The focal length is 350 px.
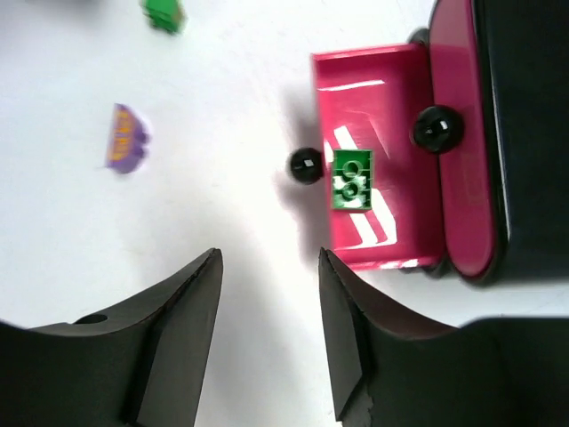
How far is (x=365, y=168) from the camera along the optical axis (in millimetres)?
279

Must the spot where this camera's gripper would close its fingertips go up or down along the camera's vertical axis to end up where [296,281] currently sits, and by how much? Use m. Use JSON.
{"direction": "down", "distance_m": 0.047}

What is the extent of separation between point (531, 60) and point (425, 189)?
0.378 feet

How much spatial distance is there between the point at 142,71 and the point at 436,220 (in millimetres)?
328

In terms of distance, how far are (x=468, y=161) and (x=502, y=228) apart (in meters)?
0.044

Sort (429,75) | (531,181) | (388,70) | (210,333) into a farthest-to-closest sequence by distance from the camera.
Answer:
(388,70), (429,75), (531,181), (210,333)

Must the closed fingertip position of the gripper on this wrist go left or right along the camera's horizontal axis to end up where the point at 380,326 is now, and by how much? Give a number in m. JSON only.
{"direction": "right", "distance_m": 0.025}

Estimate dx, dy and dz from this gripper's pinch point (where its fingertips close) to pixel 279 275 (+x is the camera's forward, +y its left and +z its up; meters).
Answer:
(0.206, -0.001, -0.041)

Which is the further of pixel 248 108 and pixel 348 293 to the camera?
pixel 248 108

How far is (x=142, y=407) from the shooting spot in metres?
0.070

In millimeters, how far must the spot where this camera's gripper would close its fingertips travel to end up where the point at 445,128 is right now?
137

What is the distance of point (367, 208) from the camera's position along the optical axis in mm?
272

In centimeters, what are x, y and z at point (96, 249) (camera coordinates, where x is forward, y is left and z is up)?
(35.3, 19.2, -3.1)

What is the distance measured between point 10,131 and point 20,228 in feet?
0.338

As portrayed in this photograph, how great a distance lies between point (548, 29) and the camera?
18.6cm

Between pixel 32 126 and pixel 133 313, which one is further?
pixel 32 126

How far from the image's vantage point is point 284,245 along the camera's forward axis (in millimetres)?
358

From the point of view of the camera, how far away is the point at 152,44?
0.371 meters

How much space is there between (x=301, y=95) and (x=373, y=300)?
319 mm

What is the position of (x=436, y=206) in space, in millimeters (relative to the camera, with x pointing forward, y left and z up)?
(269, -118, 9)

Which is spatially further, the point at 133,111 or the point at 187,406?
the point at 133,111

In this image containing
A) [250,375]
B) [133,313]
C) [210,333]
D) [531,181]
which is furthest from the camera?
[250,375]

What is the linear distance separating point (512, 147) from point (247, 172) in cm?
24.2

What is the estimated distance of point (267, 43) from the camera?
1.229ft

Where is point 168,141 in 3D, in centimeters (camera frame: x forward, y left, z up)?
(36.4, 12.2, 8.1)

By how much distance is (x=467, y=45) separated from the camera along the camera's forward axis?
0.650ft

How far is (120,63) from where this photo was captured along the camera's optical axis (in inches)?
14.53
